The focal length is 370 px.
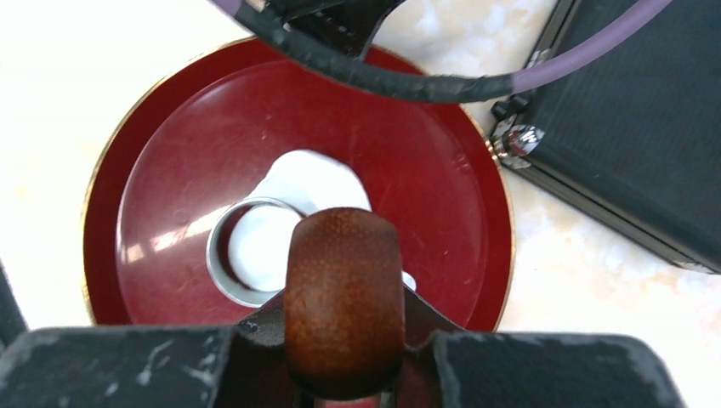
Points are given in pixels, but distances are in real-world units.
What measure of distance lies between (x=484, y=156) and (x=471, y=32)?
107mm

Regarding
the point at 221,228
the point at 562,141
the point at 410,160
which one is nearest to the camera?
the point at 562,141

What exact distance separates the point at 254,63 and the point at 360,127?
93 millimetres

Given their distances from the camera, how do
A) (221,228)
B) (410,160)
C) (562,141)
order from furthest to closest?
(410,160) > (221,228) > (562,141)

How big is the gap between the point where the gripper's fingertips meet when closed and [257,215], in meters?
0.142

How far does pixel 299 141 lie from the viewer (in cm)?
28.1

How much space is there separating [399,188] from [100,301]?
224mm

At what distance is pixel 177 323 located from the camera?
0.878ft

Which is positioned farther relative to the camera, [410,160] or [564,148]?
[410,160]

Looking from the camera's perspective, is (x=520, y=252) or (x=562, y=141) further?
(x=520, y=252)

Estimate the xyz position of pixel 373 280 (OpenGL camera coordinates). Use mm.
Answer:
(2, -14, -68)

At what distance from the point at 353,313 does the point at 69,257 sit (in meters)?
0.288

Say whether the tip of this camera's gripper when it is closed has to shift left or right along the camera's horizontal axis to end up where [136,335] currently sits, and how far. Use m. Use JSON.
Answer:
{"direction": "left", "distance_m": 0.017}

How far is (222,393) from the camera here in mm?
31

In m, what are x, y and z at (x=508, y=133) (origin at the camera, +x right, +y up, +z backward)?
(0.101, 0.050, -0.251)

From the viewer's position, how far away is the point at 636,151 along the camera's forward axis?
247mm

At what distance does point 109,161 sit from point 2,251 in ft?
0.342

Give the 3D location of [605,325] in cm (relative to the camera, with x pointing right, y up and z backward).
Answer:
(21.2, -10.3, -31.5)

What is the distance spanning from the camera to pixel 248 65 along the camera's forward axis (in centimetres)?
27.4

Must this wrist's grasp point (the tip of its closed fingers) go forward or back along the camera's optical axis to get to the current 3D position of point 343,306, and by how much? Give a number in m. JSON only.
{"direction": "back", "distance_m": 0.085}

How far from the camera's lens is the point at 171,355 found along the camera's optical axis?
32mm

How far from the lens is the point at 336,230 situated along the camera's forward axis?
0.073 meters

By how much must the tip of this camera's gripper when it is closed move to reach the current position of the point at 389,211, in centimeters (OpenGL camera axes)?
(2.7, 1.7, -13.9)

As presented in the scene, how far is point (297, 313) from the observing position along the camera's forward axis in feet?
0.217

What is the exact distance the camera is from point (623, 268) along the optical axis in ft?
1.042

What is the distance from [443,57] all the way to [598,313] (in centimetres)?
25.5

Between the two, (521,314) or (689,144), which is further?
(521,314)
